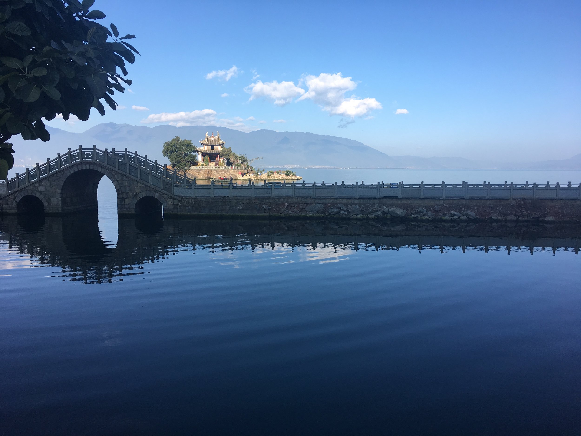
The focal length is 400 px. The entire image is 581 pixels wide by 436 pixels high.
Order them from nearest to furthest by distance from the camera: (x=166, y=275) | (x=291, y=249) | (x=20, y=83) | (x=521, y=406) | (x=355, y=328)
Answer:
(x=20, y=83) < (x=521, y=406) < (x=355, y=328) < (x=166, y=275) < (x=291, y=249)

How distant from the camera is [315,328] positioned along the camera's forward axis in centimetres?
1053

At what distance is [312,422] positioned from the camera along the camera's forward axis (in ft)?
21.9

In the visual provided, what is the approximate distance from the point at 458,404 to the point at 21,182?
3949cm

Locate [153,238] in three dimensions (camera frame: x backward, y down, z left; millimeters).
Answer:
(-25344, 1287, 8707)

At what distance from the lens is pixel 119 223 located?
32562 mm

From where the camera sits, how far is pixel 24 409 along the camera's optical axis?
681cm

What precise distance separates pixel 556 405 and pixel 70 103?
988cm

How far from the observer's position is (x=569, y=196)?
32.8m

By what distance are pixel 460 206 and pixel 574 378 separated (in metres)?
27.0

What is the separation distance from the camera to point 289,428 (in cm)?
650

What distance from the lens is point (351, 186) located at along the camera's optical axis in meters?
35.2

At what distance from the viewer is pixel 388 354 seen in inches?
358

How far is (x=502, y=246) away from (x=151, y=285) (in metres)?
19.9

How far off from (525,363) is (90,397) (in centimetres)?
896

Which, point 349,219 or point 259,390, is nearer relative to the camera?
point 259,390

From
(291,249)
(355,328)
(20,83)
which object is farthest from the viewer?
(291,249)

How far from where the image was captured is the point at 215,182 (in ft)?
161

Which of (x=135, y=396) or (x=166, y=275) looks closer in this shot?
(x=135, y=396)

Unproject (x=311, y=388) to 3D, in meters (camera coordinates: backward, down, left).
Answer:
(-7.64, 3.27, -0.41)

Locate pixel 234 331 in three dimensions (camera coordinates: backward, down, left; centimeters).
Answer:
(-1018, 290, 143)

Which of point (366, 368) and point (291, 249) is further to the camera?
point (291, 249)

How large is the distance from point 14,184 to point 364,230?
3088 centimetres
